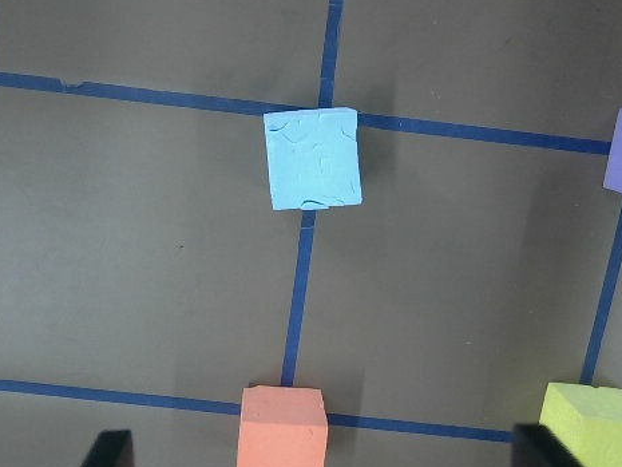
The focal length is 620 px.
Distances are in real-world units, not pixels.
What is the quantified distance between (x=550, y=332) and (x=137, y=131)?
0.352m

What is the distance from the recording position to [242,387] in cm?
49.6

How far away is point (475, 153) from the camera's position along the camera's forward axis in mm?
463

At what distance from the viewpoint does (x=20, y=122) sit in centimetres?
43.6

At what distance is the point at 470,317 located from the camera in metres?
0.493

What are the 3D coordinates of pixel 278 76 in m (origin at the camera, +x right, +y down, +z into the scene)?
(-0.023, -0.112, 0.441)

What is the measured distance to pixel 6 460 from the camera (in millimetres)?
498

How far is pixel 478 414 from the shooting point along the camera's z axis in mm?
514

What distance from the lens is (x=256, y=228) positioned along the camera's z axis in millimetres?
466

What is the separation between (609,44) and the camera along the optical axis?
0.450 meters

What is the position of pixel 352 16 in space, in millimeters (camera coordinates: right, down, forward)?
(29, -152, 434)

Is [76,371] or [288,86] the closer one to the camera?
[288,86]

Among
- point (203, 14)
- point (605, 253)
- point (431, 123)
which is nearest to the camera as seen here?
point (203, 14)

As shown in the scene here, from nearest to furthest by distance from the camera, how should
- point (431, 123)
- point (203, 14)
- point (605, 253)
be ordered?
point (203, 14) → point (431, 123) → point (605, 253)

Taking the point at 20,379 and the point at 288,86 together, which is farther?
the point at 20,379

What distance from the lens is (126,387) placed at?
1.606ft

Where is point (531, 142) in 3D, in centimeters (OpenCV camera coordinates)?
(16.1, -6.7, 46.3)

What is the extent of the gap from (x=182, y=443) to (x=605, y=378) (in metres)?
0.342

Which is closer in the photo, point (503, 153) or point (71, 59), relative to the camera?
point (71, 59)

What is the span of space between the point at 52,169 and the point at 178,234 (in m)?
0.103

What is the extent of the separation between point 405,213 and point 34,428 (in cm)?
34.1

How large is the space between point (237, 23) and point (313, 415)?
0.286 metres

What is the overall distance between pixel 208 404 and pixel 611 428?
0.977 feet
